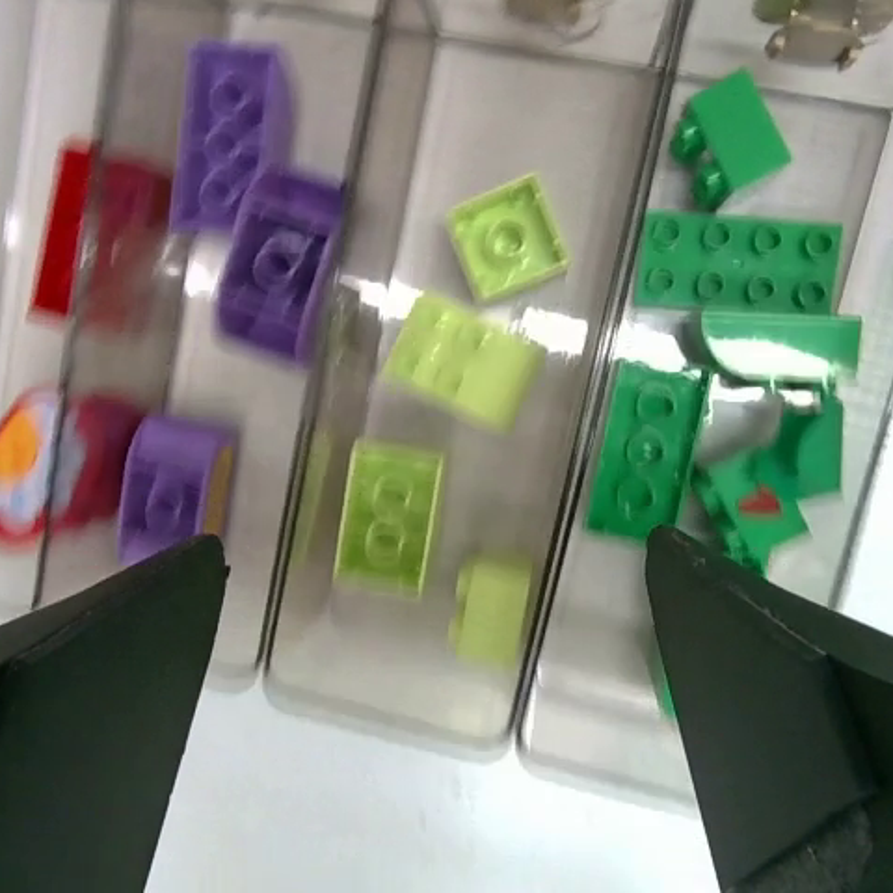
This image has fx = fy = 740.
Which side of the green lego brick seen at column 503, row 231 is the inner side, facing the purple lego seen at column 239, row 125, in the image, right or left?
left
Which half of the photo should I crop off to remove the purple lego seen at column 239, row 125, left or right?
left
